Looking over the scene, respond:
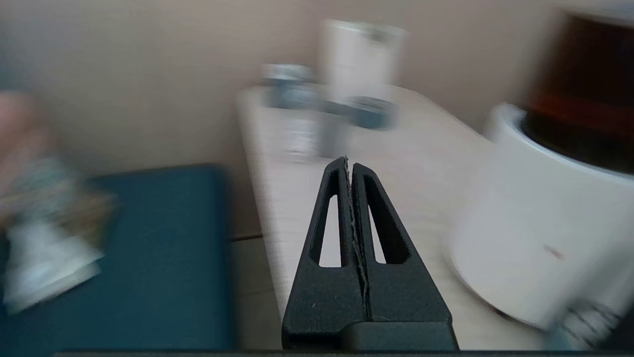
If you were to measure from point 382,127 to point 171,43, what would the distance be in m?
0.726

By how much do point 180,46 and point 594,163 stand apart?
3.651 ft

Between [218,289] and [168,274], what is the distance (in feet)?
0.474

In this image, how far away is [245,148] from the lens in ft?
4.367

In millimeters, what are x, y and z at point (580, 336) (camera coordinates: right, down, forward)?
(307, 183, 376)

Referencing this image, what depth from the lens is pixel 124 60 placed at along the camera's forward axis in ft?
3.352

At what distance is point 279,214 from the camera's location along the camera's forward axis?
59.8cm

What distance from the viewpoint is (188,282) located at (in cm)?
81.8

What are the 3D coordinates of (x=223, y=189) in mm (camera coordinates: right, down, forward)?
(-344, 29, 1165)

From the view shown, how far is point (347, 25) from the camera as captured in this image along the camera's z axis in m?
0.930

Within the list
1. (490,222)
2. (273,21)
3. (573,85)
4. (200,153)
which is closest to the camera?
(573,85)

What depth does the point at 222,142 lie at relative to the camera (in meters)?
1.290

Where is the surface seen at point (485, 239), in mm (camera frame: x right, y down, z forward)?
(231, 80, 445)

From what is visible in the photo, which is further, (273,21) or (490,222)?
(273,21)

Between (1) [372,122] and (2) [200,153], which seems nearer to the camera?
(1) [372,122]

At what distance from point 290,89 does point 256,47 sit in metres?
0.258

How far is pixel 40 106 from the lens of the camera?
3.326ft

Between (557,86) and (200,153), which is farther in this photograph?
(200,153)

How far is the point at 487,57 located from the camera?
1.421 m

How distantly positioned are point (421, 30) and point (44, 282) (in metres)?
1.413

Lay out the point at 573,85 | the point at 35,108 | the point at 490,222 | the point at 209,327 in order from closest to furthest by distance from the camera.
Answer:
the point at 573,85 → the point at 490,222 → the point at 209,327 → the point at 35,108

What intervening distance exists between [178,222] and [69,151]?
1.662ft

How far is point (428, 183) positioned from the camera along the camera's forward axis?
0.721m
